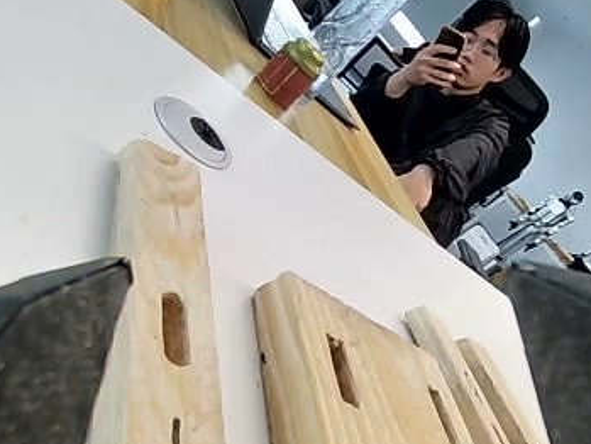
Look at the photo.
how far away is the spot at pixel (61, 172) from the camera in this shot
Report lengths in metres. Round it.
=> Maybe 0.21 metres.
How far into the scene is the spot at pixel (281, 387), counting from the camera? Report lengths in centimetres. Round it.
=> Roughly 21 centimetres.
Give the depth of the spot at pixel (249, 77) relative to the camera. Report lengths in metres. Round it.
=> Its depth is about 0.57 metres.
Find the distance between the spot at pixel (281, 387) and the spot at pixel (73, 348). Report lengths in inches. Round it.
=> ~6 inches
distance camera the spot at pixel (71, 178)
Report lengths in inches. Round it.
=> 8 inches, roughly.
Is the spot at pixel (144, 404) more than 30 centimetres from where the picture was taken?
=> nope
